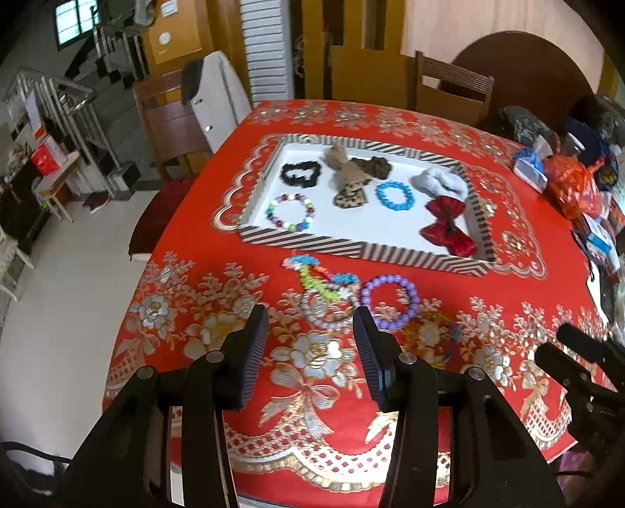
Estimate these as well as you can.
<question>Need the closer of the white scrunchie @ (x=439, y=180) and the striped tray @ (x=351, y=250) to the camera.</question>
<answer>striped tray</answer>
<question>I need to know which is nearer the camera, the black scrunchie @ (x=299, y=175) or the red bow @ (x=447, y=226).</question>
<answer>red bow</answer>
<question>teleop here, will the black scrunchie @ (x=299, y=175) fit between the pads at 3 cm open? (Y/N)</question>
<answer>N</answer>
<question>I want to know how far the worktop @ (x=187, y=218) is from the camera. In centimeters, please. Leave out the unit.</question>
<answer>33.8</answer>
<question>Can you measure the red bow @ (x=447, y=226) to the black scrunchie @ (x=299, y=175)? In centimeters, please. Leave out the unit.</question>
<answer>24.2</answer>
